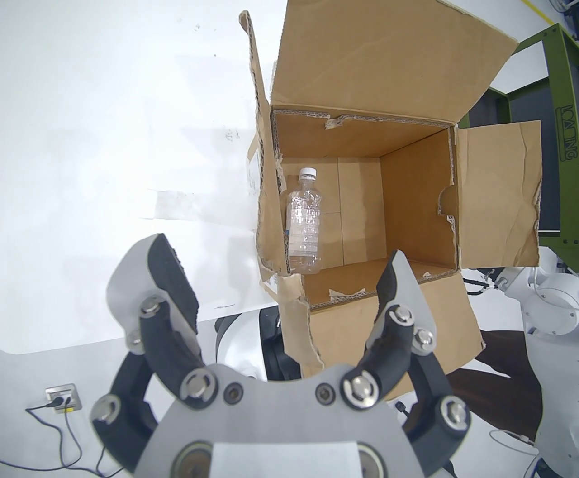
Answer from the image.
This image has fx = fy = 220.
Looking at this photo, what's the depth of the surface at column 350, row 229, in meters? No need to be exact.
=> 0.45 m
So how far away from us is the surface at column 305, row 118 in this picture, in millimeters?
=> 263 mm
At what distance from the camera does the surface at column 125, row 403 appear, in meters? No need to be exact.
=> 0.07 m
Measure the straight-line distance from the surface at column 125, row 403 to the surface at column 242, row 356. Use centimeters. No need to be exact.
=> 70 cm
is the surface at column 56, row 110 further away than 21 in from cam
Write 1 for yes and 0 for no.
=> 0
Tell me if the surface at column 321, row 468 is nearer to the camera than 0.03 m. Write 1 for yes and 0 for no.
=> 0
